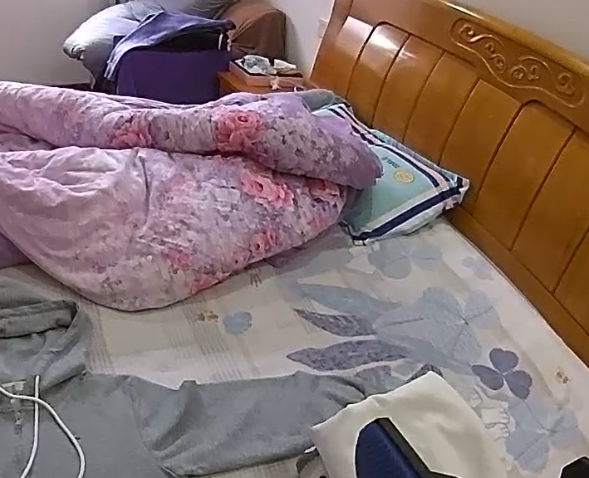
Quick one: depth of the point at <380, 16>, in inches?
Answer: around 67.0 inches
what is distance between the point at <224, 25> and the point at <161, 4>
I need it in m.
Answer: around 0.473 meters
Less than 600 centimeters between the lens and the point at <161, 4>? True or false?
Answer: true
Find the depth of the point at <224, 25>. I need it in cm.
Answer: around 227.0 centimeters
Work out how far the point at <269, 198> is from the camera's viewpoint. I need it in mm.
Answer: around 1084 millimeters
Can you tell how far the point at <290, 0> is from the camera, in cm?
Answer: around 234.3 centimeters
